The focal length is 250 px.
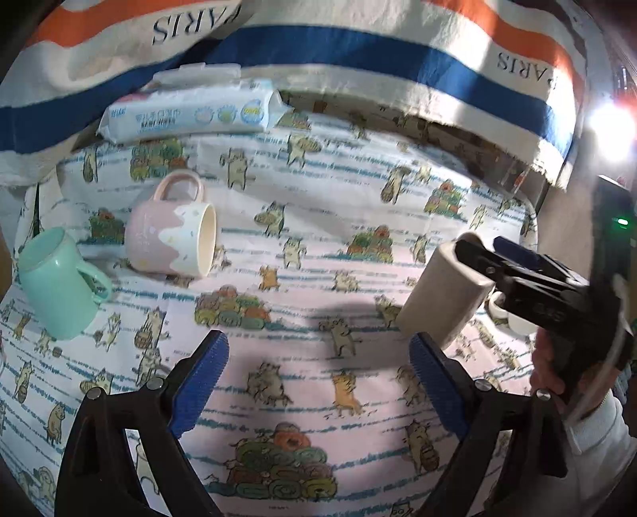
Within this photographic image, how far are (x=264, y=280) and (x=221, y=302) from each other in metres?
0.063

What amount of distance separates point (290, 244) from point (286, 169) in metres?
0.108

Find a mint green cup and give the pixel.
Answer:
(56, 282)

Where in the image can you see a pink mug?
(171,235)

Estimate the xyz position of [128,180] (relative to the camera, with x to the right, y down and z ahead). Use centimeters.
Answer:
(-22.3, -10.1, 21.4)

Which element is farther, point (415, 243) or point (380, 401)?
point (415, 243)

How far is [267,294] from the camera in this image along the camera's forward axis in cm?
26.0

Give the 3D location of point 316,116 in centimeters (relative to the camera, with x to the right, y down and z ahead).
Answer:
(-0.1, -22.7, 32.3)

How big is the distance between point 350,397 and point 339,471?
0.067 metres

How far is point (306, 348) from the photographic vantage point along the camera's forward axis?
8.55 inches

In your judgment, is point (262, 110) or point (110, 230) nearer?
point (262, 110)

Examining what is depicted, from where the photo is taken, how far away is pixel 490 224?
37.8 centimetres

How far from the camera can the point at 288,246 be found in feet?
1.087

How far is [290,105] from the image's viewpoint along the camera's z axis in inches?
13.20

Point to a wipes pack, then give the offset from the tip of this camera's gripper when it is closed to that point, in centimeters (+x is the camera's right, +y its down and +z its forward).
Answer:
(195, 113), offset (-12.1, -18.6, 5.7)

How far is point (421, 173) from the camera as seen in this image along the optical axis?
29.3 cm

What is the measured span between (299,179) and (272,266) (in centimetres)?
11.0

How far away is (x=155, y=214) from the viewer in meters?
0.204

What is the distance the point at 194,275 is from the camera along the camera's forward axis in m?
0.235

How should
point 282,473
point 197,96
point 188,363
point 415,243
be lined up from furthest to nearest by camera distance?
point 415,243 → point 197,96 → point 282,473 → point 188,363
